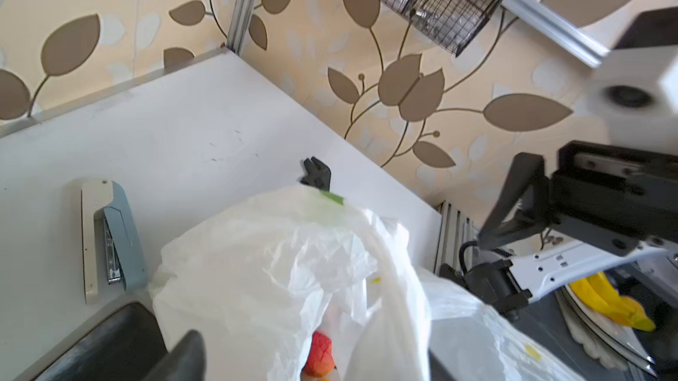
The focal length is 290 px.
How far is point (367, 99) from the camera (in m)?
0.764
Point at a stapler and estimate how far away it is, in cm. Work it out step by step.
Pixel: (104, 205)
Opposite edges: (108, 179), (116, 282)
Size in the image = sqrt((116 - 108)^2 + (282 - 179)^2) = 103 px
Physical size: about 13.2 cm
Depth = focal length * physical size / size in the image = 290 * 13.2 / 103 = 37.2 cm
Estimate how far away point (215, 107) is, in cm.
63.9
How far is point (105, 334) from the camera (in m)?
0.322
